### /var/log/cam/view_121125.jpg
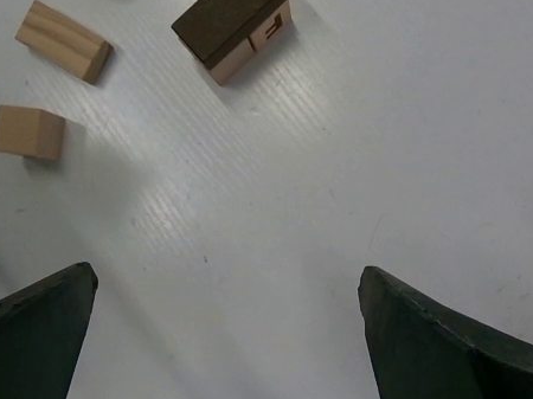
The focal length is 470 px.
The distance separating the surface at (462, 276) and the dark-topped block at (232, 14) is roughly 19.9 centimeters.
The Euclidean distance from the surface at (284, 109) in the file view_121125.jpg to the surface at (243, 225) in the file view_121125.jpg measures 7.7 centimeters.
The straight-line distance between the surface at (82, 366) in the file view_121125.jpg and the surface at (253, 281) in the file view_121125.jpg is 13.3 centimeters.
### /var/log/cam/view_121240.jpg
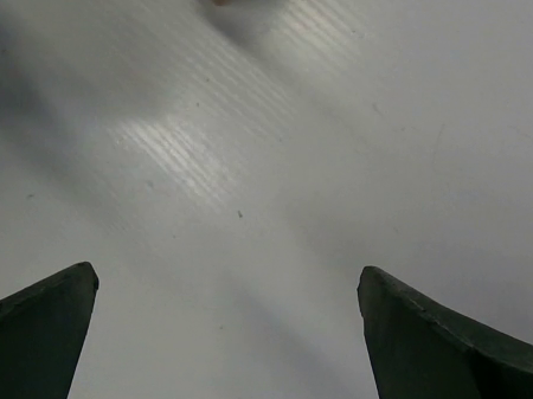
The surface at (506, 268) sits 23.4 centimeters from the camera.
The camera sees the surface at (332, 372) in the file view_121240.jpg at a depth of 25.8 centimeters.
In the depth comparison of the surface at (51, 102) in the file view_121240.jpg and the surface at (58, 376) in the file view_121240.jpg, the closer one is the surface at (58, 376) in the file view_121240.jpg.
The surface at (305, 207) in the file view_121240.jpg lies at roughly 25.1 centimeters from the camera.
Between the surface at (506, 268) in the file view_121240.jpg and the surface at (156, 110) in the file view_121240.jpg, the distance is 20.1 centimeters.
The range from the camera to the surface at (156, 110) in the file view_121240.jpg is 26.2 centimeters.
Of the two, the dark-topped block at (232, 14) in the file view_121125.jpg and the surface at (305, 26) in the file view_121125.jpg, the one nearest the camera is the dark-topped block at (232, 14) in the file view_121125.jpg.
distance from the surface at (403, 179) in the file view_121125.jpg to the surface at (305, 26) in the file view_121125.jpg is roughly 11.3 centimeters
